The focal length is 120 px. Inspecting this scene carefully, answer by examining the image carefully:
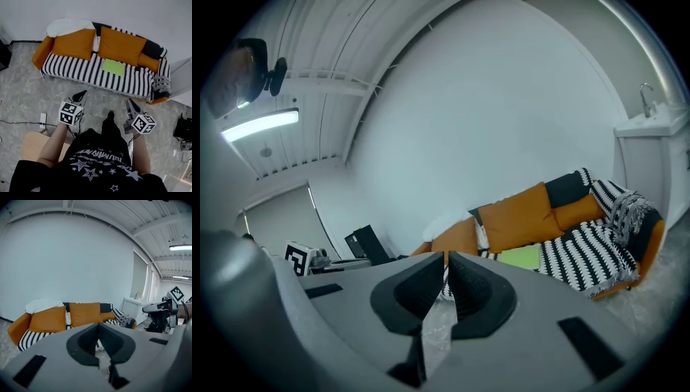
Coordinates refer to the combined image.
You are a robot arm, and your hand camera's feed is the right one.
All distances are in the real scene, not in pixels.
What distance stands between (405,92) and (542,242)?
6.240 ft

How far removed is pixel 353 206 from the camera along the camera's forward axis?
84.41 inches

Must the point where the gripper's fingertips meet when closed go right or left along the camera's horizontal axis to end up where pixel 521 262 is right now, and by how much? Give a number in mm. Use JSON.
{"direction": "right", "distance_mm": 450}

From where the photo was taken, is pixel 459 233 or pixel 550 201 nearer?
pixel 550 201

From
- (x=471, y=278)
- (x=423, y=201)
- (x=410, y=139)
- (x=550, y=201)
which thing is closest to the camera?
(x=471, y=278)

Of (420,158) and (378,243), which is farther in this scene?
(378,243)

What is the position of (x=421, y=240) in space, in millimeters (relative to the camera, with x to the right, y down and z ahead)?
(-382, 721, 1737)

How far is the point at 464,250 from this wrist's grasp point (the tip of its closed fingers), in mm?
844

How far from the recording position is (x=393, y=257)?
2.455m

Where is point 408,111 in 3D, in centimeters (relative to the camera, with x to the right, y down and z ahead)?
(-43.5, -96.2, 112.1)

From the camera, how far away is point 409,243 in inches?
77.57

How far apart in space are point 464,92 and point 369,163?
1863mm

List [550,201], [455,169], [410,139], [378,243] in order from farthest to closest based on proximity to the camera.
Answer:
1. [378,243]
2. [410,139]
3. [455,169]
4. [550,201]

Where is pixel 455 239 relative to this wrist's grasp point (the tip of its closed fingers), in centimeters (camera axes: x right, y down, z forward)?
(8.8, 32.3, 84.2)

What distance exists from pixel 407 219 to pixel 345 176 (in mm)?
1945

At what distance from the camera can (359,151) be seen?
1913 millimetres

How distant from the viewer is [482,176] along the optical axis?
980 mm

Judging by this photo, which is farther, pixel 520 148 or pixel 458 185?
pixel 458 185

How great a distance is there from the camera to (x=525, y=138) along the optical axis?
0.710m

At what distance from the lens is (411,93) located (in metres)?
1.022

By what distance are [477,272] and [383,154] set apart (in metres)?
1.860

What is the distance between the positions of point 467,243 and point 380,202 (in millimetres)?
1842

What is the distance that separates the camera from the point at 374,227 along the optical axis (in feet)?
7.857

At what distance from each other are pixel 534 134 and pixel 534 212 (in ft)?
1.850

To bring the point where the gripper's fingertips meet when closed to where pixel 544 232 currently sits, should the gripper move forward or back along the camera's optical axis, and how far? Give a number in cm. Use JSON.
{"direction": "forward", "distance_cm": 45.7}

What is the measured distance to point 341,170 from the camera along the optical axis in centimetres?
212.3

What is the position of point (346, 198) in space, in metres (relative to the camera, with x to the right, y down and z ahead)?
(-2.153, 0.075, 2.060)
